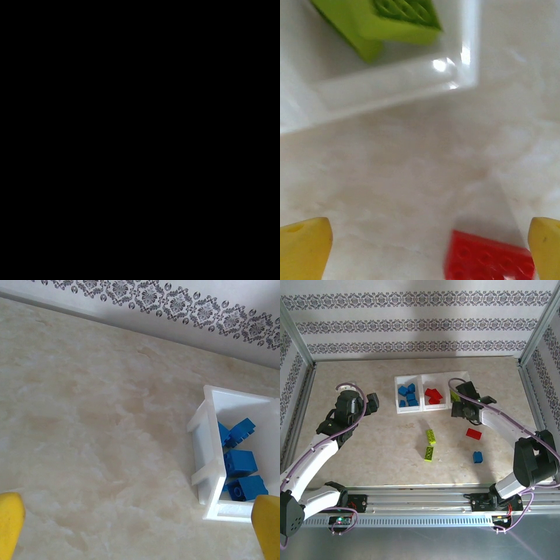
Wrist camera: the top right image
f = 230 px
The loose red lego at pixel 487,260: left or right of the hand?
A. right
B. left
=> A.
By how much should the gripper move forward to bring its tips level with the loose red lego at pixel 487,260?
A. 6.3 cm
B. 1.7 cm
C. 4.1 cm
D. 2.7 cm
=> C.
